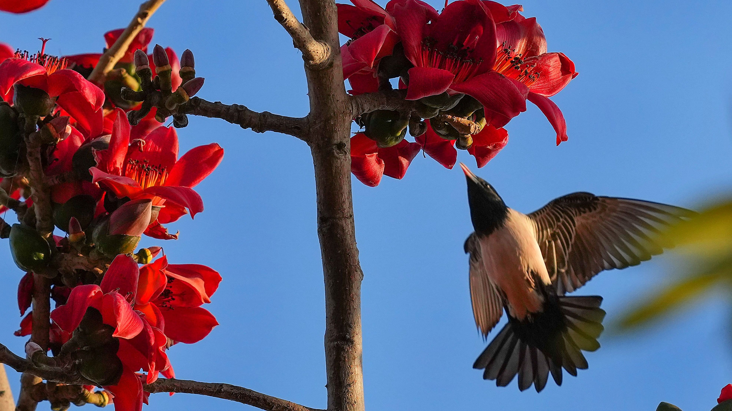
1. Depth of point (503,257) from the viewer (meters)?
about 0.83 m
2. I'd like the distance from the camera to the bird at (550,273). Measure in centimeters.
about 86 cm
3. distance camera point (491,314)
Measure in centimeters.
about 93 cm
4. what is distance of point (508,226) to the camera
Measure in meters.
about 0.84 m
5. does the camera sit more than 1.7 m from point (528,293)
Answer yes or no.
no
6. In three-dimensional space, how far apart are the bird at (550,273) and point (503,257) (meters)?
about 0.06 m
